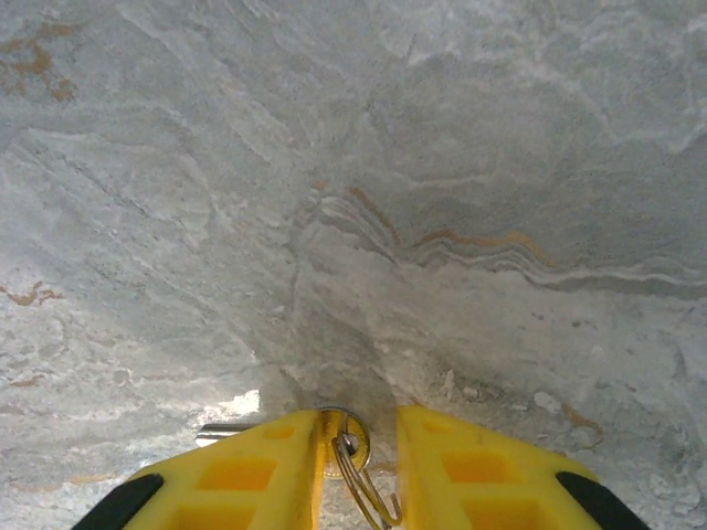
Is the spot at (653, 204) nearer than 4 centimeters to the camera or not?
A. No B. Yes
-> A. No
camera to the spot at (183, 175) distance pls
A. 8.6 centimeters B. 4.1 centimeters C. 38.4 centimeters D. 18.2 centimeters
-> A. 8.6 centimeters
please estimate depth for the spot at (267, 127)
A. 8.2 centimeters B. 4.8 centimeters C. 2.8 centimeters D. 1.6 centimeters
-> A. 8.2 centimeters
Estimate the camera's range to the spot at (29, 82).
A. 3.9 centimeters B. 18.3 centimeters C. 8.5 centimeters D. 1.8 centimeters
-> C. 8.5 centimeters
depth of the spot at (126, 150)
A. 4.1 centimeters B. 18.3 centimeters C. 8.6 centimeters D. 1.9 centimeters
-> C. 8.6 centimeters
